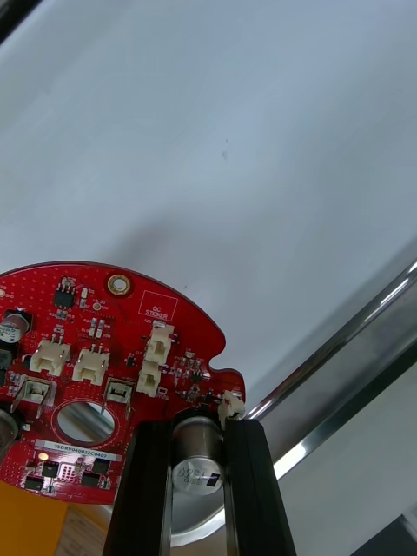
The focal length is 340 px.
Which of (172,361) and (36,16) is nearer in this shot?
(172,361)

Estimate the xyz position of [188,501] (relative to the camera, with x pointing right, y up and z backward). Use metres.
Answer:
(-0.007, -0.125, -0.182)

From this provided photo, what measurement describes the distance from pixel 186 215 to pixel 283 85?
0.08 meters

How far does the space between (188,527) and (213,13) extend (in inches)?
9.86

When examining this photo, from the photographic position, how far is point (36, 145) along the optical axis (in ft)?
0.50

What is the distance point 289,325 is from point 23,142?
0.16 meters

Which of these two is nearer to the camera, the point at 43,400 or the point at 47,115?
the point at 43,400

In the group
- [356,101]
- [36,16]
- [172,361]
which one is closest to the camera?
[172,361]

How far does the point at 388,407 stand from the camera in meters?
0.21

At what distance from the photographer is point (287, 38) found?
156mm

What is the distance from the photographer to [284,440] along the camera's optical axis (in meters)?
0.17

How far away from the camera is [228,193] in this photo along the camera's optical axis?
16.8 centimetres

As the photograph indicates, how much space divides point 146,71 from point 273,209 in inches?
3.43

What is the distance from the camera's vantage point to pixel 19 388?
0.349ft

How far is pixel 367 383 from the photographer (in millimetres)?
166

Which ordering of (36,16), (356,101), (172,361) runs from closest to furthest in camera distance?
(172,361) → (36,16) → (356,101)

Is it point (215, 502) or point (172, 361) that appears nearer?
point (172, 361)

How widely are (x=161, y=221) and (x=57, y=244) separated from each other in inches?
2.00

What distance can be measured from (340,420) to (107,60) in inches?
7.93

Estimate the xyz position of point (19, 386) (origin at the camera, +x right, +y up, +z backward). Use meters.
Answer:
(-0.057, -0.037, -0.106)

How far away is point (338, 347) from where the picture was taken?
0.611 feet

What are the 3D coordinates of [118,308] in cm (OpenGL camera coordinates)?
(-2.4, -1.1, -10.0)

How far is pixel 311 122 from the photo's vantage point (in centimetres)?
16.5
